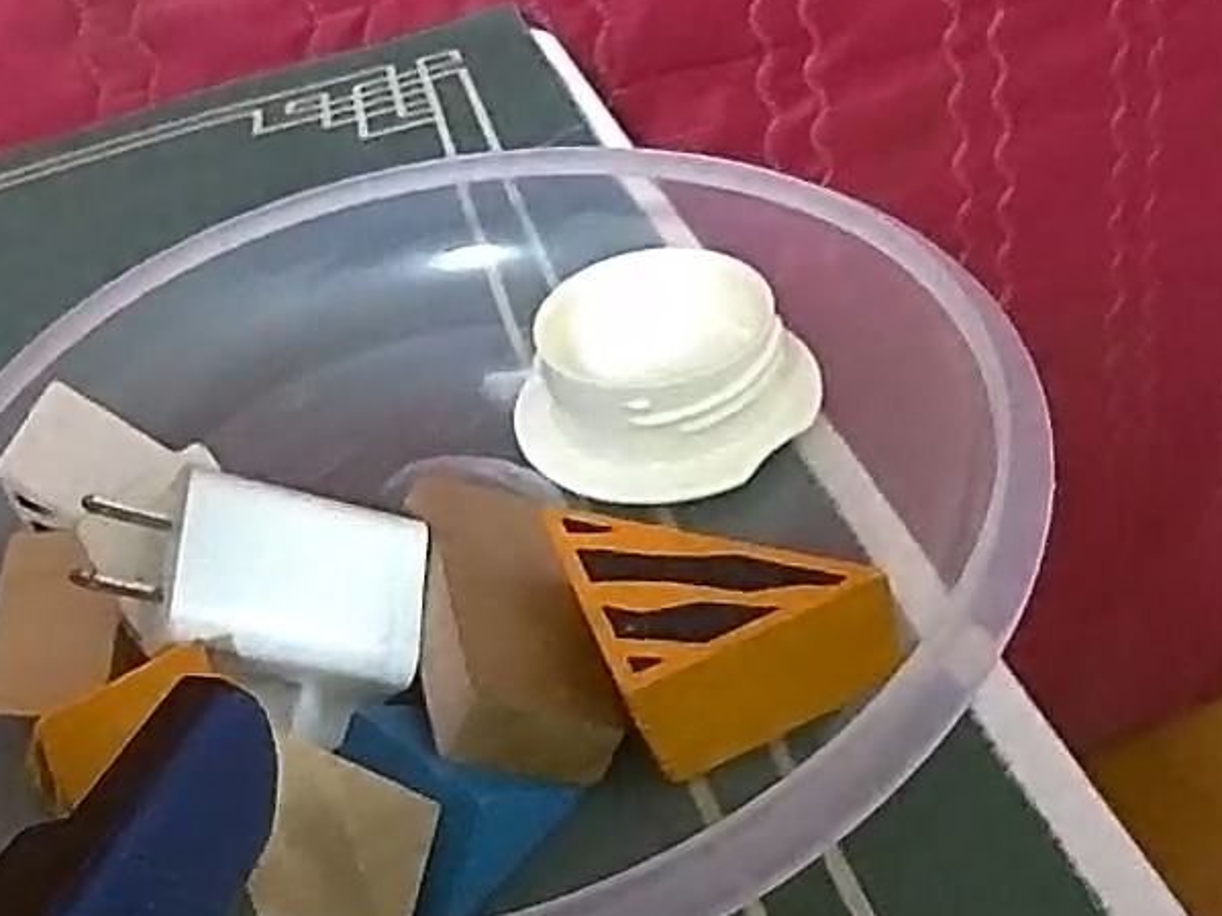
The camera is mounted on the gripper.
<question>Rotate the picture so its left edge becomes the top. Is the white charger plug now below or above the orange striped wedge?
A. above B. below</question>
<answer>A</answer>
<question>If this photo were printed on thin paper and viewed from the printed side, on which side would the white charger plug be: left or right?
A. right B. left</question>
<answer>B</answer>
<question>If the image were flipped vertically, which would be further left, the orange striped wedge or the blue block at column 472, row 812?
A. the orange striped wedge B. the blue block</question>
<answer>B</answer>
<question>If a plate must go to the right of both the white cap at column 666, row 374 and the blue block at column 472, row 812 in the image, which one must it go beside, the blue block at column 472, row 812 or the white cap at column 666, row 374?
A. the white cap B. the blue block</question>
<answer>A</answer>
